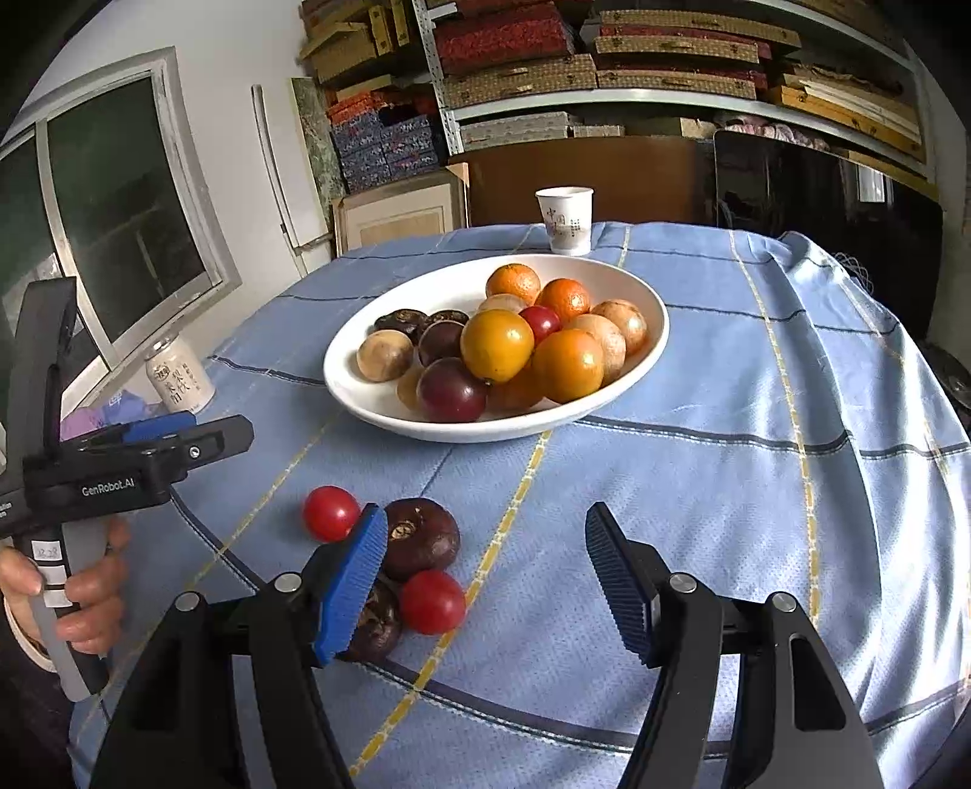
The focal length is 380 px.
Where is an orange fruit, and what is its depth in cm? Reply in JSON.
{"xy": [568, 360], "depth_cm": 17.7}
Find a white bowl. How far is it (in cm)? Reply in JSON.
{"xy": [456, 286], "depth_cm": 36.3}
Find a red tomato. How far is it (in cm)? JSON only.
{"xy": [433, 598], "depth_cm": 13.2}
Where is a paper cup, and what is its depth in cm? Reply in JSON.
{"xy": [564, 206], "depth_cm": 39.9}
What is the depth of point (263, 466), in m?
0.24
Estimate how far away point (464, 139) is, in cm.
113.3
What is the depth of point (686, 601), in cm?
6.5
